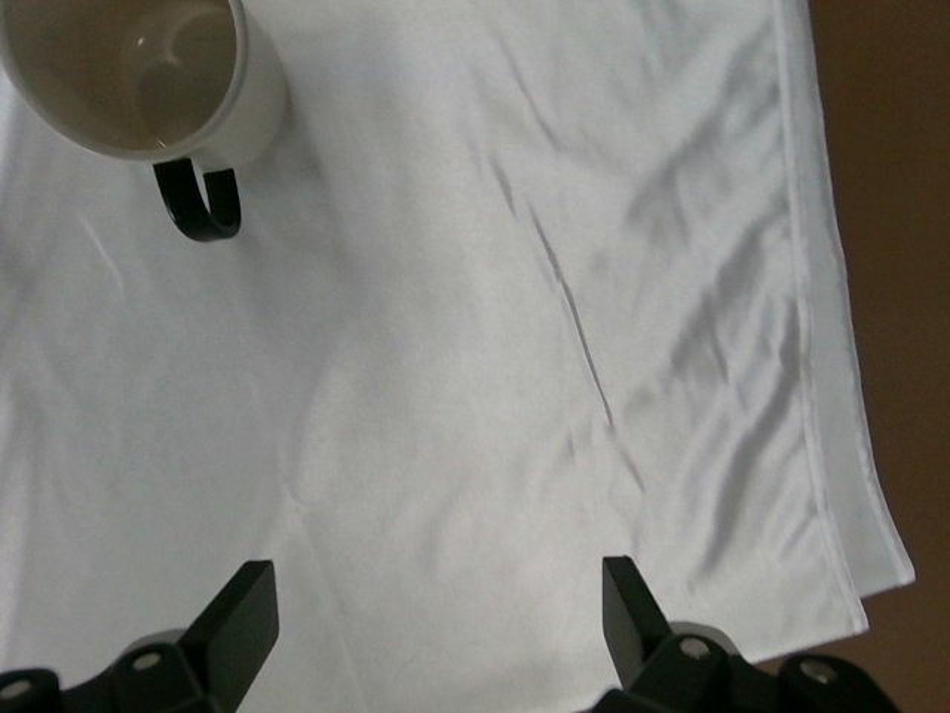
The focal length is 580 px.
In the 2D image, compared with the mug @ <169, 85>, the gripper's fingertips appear lower.
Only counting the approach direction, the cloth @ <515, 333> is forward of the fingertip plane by 0.186 meters.
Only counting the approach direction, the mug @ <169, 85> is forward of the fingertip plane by 0.158 meters.
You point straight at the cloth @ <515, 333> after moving 0.035 meters right and 0.054 meters up.
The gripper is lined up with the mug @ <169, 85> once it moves 0.149 meters left and 0.186 meters up.
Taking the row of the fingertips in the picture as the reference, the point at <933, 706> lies below it.
